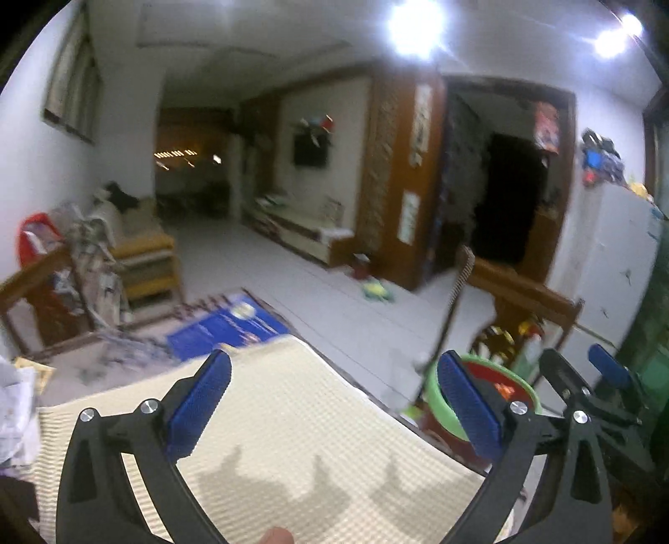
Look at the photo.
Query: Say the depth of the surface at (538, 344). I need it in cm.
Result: 131.1 centimeters, roughly.
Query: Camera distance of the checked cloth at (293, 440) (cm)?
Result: Roughly 34.9 centimeters.
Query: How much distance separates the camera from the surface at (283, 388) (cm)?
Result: The surface at (283, 388) sits about 44.6 centimeters away.
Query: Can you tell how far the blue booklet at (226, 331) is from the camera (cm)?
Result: I'd say 56.0 centimeters.
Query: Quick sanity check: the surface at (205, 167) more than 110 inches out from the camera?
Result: Yes.
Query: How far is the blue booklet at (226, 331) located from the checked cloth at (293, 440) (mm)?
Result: Close to 313 millimeters.
